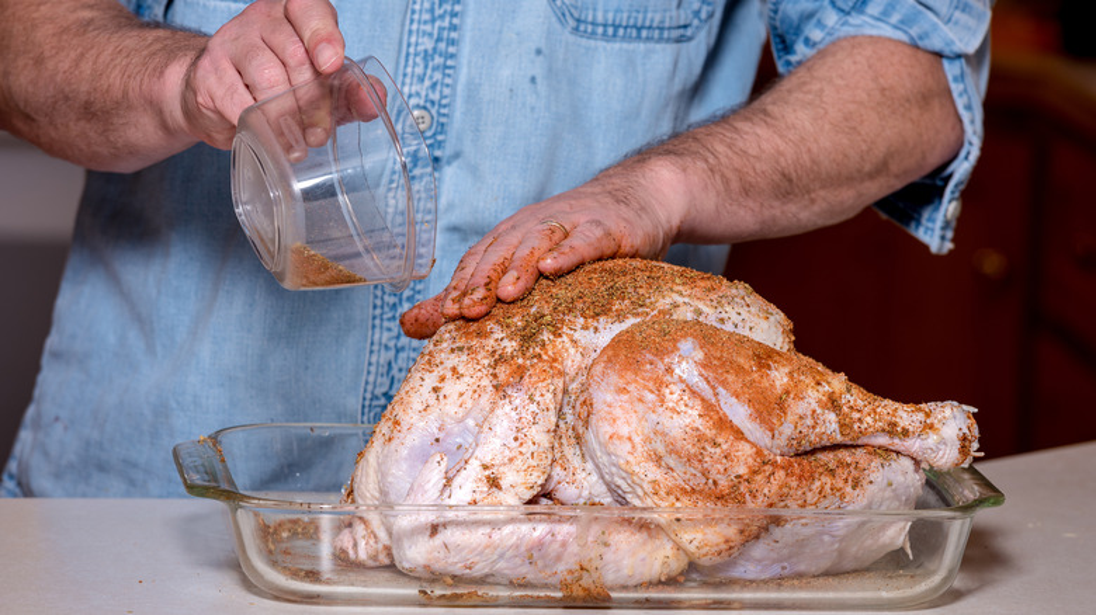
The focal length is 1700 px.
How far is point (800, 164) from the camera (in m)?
1.095
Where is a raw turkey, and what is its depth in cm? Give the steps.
Pixel: (640, 440)
Edges: (359, 457), (977, 434)
Size in pixels = √((977 - 359)² + (457 - 434)²) = 618 px
True size ≈ 29.6 cm
Distance = focal length × true size / size in pixels = 1700 × 29.6 / 618 = 81.4 cm
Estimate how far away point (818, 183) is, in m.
1.111
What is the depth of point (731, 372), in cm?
80.7
